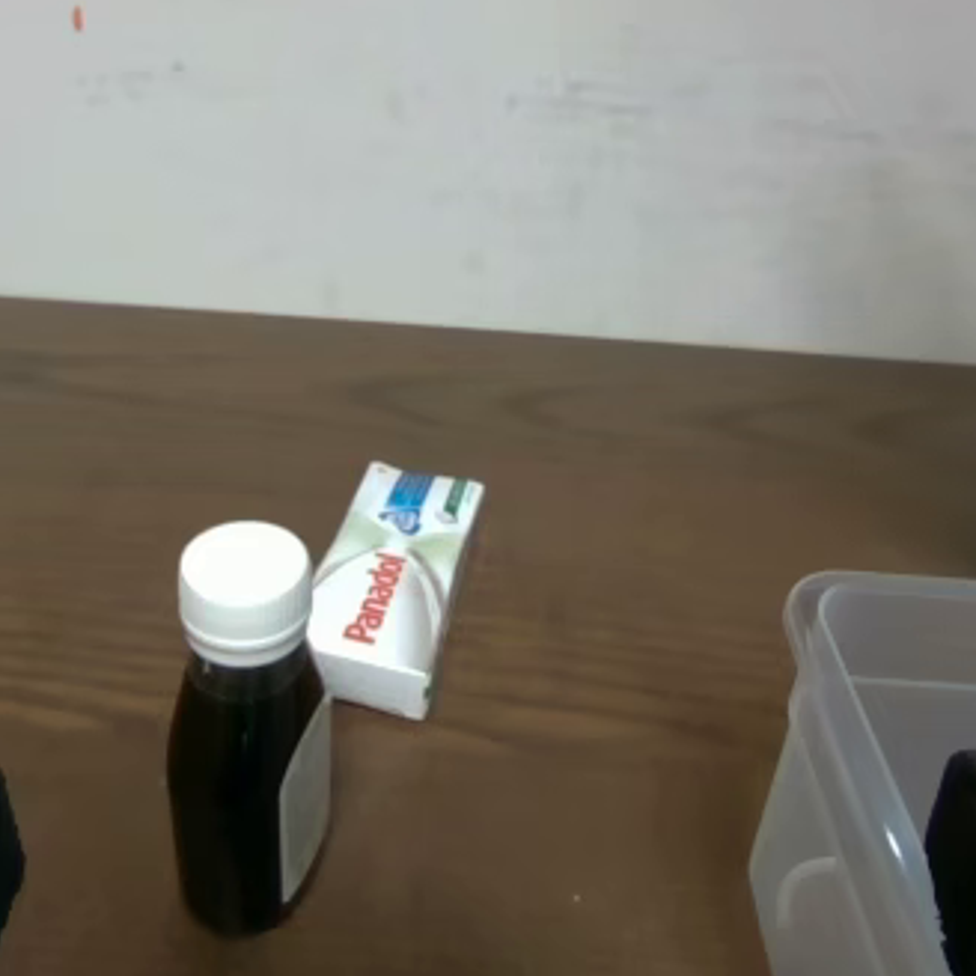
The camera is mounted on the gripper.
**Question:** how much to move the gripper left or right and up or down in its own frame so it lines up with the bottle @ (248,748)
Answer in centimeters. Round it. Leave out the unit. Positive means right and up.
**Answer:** [-5, -9]

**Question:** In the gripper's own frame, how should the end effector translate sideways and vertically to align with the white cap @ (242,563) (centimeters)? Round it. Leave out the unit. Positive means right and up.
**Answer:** [-5, -4]

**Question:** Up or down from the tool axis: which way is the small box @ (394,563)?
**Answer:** down

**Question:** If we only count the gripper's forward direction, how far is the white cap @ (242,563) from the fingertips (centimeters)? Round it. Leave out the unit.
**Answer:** 12

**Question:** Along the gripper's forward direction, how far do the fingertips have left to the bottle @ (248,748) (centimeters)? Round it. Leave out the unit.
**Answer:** 10

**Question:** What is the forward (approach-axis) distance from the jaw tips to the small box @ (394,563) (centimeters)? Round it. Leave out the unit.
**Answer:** 23

